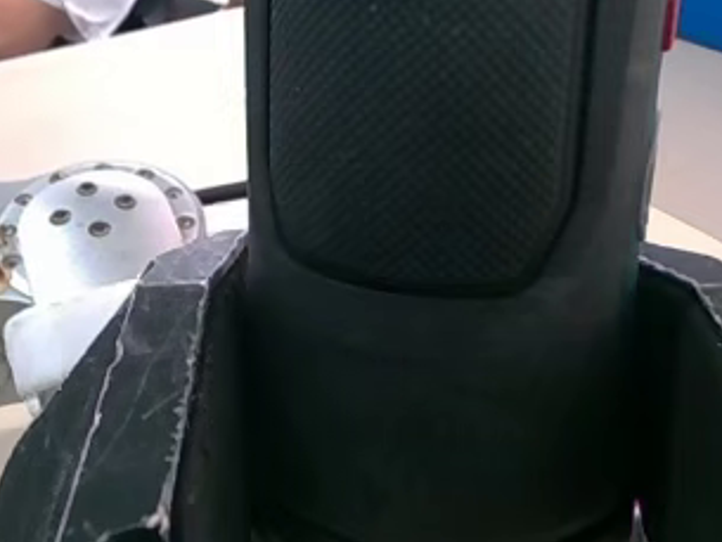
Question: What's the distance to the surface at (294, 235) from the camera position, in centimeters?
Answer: roughly 7.1 cm

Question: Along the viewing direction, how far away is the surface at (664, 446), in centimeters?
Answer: roughly 8.2 cm

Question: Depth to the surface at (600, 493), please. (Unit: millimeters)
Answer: roughly 82 mm

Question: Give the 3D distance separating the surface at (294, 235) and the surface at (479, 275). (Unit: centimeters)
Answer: roughly 1.4 cm

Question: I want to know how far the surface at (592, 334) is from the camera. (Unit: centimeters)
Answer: roughly 7.4 cm

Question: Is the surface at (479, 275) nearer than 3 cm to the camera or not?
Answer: no

